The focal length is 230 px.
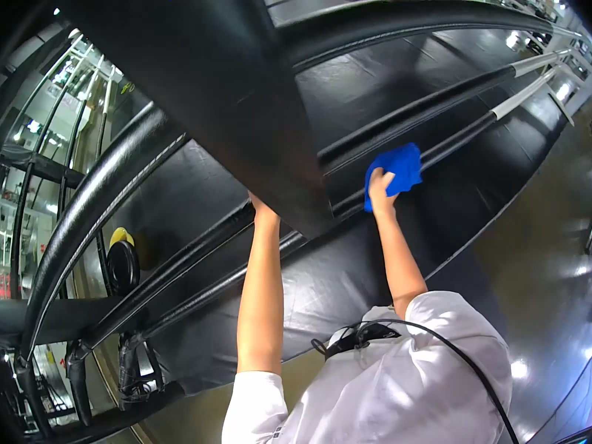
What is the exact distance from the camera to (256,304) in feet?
1.189

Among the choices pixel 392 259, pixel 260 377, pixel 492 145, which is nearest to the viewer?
pixel 260 377

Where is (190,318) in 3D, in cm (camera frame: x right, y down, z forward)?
(-60.0, 53.2, 109.9)

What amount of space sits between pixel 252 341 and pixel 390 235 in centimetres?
38.0

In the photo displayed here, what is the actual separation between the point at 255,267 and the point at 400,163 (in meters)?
0.397

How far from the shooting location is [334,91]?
1295 millimetres

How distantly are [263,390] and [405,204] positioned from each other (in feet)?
4.675

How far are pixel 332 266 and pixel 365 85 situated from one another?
1.134 metres

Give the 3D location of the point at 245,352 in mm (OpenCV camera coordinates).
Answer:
(-87, 218, 330)

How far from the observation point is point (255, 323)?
351mm

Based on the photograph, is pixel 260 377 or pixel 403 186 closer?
pixel 260 377

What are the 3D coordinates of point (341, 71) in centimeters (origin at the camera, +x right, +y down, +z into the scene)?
(30.7, -107.9, 134.4)

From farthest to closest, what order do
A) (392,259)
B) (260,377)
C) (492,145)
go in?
(492,145), (392,259), (260,377)

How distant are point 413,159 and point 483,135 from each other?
122.7 centimetres

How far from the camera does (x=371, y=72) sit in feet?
4.137

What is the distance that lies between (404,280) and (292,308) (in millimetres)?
741

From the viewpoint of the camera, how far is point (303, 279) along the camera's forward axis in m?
1.104

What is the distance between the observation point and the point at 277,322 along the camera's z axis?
0.365 meters

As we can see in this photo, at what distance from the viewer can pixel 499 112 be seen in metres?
0.640

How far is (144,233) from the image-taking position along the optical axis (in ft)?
4.604

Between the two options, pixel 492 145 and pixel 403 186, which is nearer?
pixel 403 186

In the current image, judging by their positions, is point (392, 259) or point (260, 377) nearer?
point (260, 377)

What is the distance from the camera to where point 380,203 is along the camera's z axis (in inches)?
20.55
